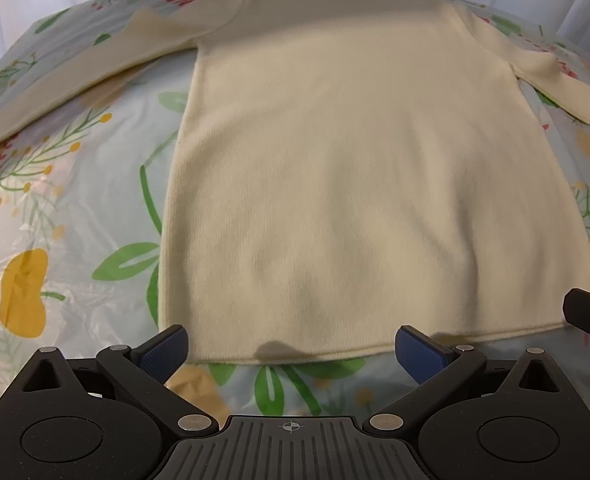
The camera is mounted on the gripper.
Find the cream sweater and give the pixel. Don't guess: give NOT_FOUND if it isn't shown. <354, 180>
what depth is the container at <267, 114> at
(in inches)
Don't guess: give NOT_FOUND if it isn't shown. NOT_FOUND
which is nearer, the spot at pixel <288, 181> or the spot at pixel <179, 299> The closer one is the spot at pixel <179, 299>.
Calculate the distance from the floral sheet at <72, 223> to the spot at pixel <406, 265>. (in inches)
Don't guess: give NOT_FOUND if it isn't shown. I'd say 10.0 inches.
